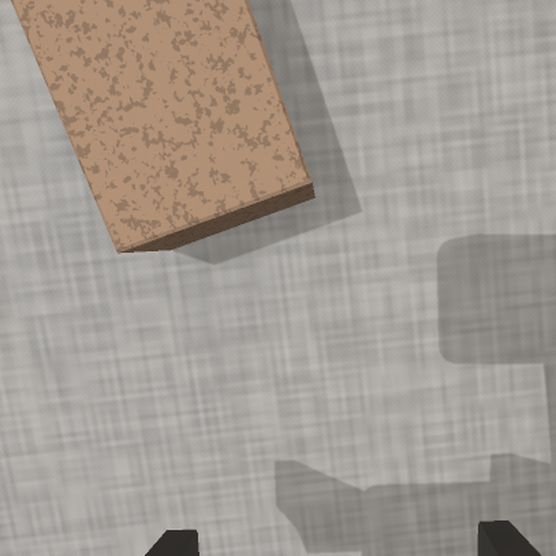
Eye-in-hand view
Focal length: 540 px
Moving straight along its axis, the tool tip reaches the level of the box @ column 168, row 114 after 1.3 centimetres.
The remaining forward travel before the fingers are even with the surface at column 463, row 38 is 6.0 centimetres.
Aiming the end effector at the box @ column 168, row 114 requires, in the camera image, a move up.
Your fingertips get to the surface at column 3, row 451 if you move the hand 11.0 centimetres to the left, 0.2 centimetres up and 5.8 centimetres forward.
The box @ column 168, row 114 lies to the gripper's left.
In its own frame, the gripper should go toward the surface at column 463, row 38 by 3.9 centimetres to the right and 13.1 centimetres up.
